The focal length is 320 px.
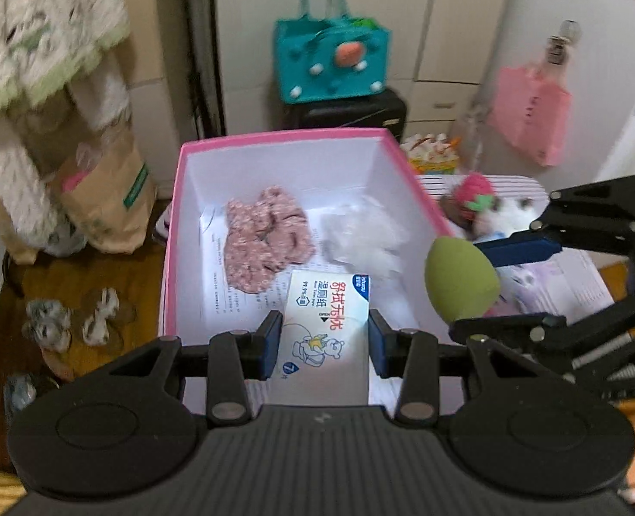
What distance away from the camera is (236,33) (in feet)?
2.376

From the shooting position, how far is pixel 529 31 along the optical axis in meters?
0.741

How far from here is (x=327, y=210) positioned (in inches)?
14.77

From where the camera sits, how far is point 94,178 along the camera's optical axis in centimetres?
71.0

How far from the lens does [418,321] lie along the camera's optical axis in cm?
29.6

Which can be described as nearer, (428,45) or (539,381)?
(539,381)

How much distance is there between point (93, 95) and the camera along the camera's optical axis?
706 mm

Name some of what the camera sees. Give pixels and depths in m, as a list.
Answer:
- teal bag (333,61): 0.706 m
- pink floral scrunchie (266,240): 0.317 m
- pink box (275,138): 0.294 m
- pink hat (475,187): 0.378 m
- purple plush (529,287): 0.294 m

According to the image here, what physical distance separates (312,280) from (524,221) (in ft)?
0.936

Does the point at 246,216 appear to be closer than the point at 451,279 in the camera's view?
No

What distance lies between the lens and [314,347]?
143 millimetres

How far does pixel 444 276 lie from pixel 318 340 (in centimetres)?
7.6

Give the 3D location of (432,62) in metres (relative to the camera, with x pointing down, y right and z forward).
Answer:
(-0.707, 0.421, 0.964)

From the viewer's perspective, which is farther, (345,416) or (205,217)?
(205,217)

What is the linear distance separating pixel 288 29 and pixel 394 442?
91.6 cm

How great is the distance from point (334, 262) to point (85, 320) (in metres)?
1.007

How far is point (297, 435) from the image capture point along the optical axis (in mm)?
55

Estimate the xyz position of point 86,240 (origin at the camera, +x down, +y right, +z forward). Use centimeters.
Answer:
(-5.1, -79.0, 89.8)
